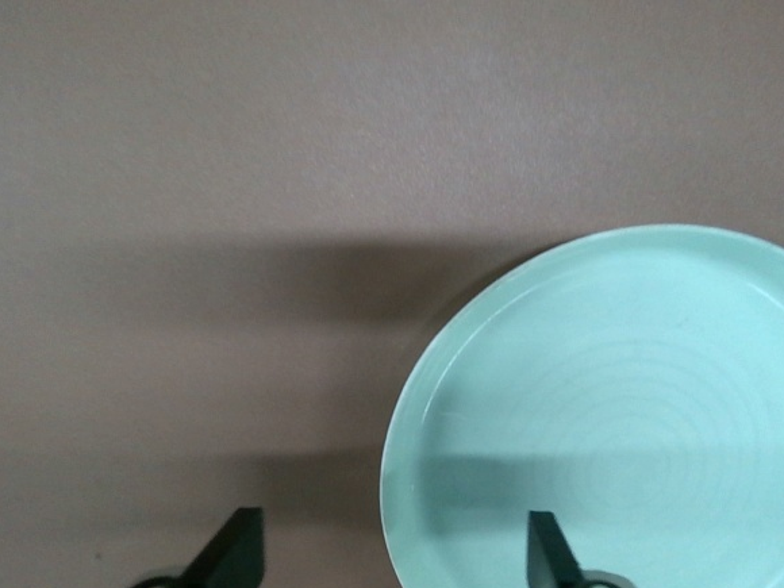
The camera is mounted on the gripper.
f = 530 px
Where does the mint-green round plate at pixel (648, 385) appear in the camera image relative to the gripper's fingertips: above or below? The mint-green round plate at pixel (648, 385) appears above the gripper's fingertips in the camera image.
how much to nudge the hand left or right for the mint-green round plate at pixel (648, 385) Roughly 3.6 in right for the mint-green round plate at pixel (648, 385).
